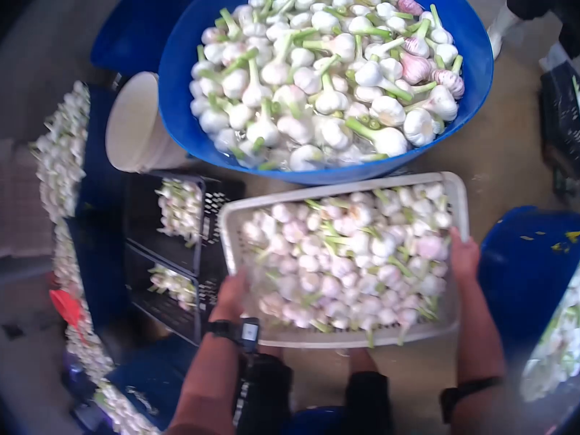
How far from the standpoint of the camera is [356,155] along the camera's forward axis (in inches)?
13.82

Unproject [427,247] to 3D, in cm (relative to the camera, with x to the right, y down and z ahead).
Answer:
(28.3, 6.1, 39.4)

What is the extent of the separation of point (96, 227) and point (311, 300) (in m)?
0.964

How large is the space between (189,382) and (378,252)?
1.372ft

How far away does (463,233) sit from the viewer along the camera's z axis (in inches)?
13.44

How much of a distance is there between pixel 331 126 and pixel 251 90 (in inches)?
6.38

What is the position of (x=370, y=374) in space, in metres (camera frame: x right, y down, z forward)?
(0.234, 0.456, 0.498)

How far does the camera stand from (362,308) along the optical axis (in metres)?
0.478

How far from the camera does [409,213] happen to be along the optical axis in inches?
17.59

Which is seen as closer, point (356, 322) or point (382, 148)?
point (382, 148)

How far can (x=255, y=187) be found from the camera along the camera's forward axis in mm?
772

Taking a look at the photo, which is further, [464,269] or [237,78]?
[237,78]

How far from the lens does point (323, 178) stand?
14.01 inches

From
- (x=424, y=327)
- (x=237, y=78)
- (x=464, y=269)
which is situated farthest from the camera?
(x=424, y=327)

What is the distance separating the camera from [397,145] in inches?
12.42

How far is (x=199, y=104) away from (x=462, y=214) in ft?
1.916

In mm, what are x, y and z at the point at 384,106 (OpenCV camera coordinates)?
(153, -179, 304)

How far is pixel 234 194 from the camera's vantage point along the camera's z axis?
78.9 cm

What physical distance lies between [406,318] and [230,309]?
386 mm

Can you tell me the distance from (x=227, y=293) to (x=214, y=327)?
9.1 cm

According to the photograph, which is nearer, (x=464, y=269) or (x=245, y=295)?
(x=464, y=269)

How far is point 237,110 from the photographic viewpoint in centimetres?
37.9

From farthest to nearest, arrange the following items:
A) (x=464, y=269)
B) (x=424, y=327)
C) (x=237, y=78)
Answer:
(x=424, y=327) > (x=237, y=78) > (x=464, y=269)
